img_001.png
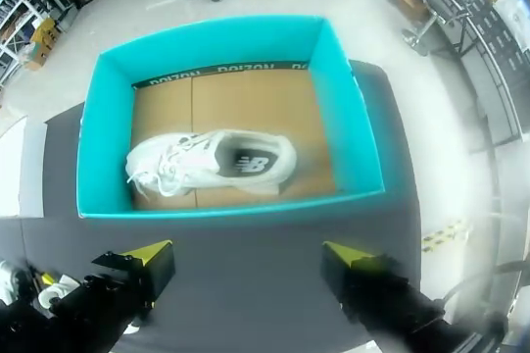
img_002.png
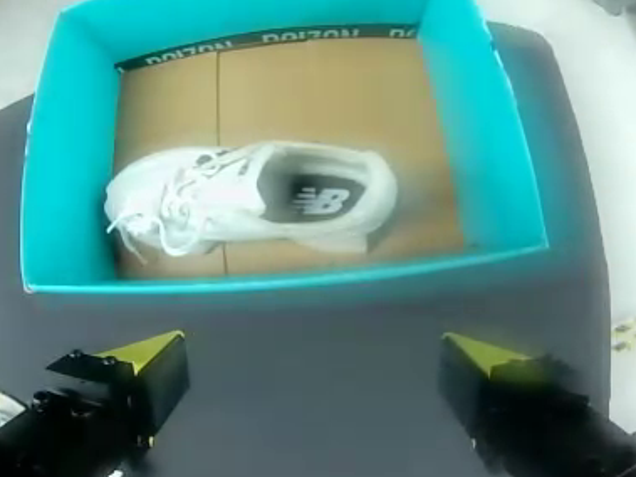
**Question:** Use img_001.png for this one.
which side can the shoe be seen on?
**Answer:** left

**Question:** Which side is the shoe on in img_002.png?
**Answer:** left

